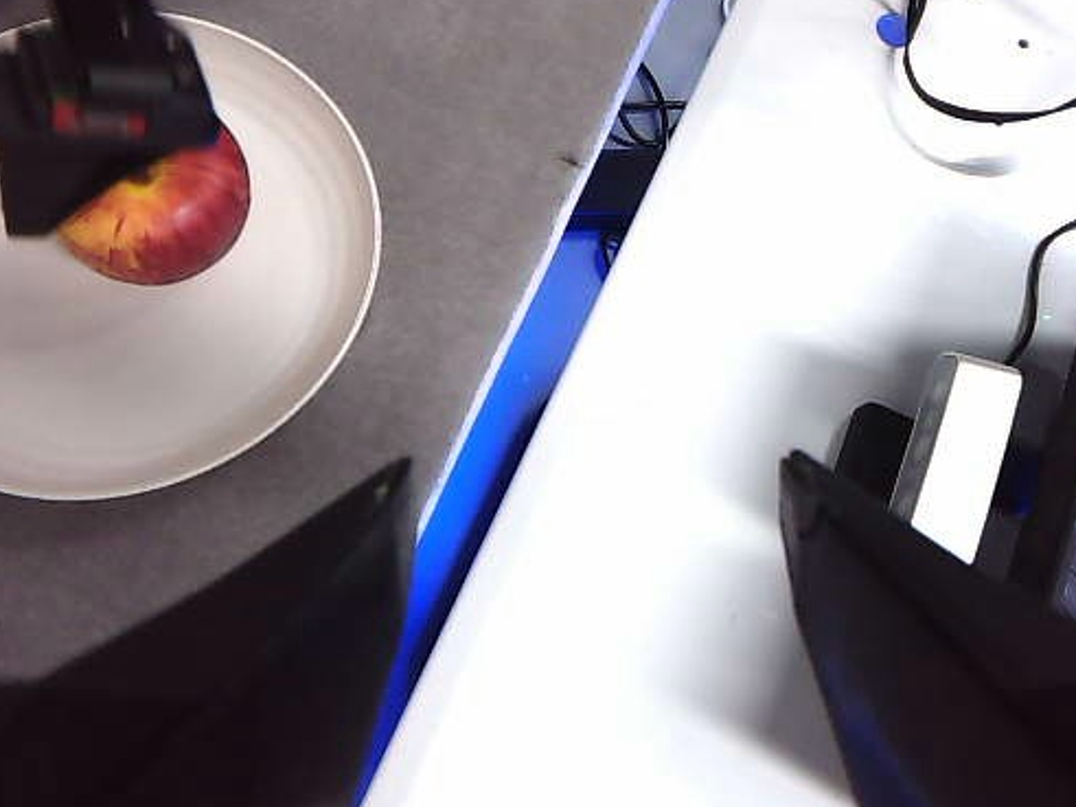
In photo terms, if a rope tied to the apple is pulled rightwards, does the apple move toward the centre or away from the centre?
Toward the centre.

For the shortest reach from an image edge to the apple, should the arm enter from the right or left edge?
Left.

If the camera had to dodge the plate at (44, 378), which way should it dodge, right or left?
Right.

